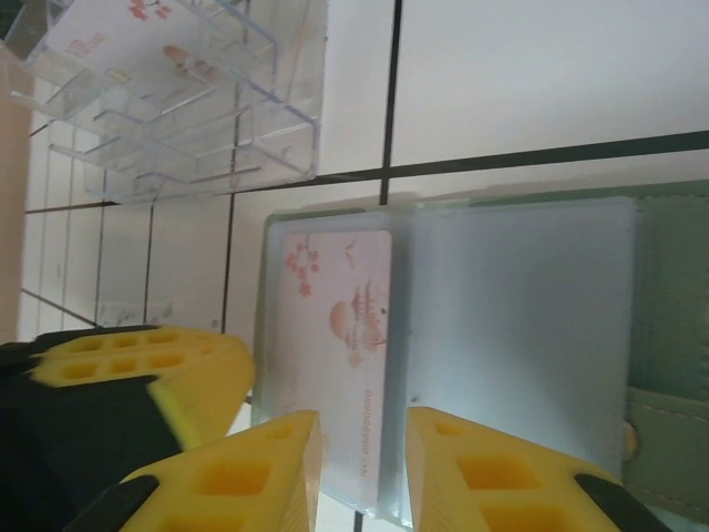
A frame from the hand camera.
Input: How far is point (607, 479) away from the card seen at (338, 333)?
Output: Roughly 0.103 meters.
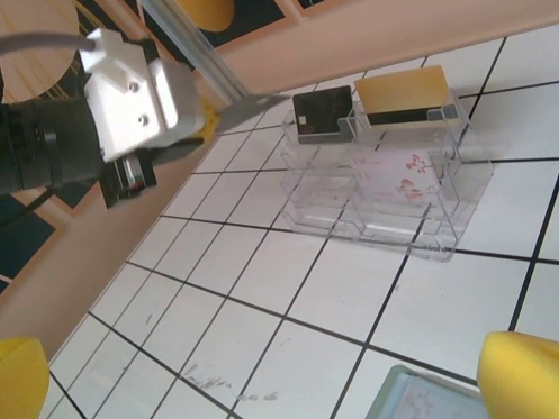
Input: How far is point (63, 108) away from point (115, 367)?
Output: Roughly 0.396 meters.
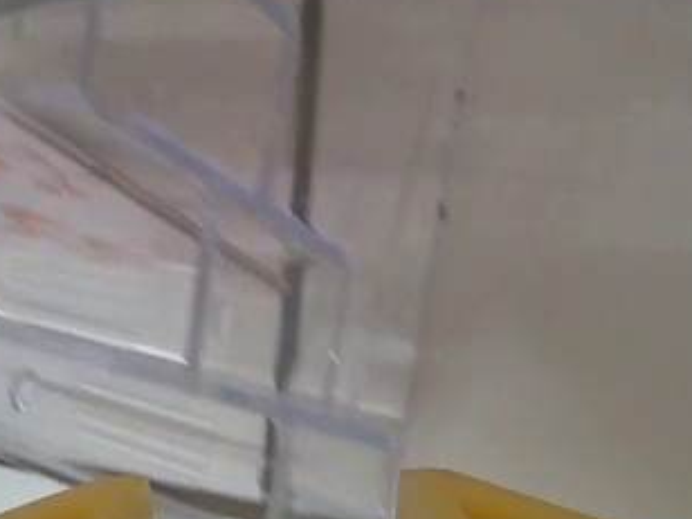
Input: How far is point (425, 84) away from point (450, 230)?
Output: Roughly 0.024 meters.
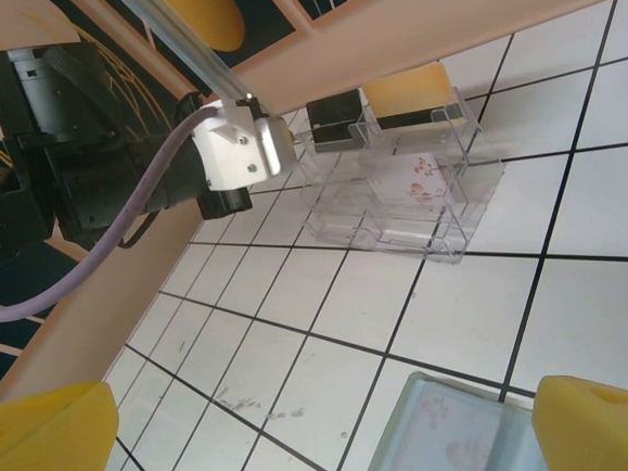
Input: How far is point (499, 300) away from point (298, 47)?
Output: Roughly 0.562 meters.
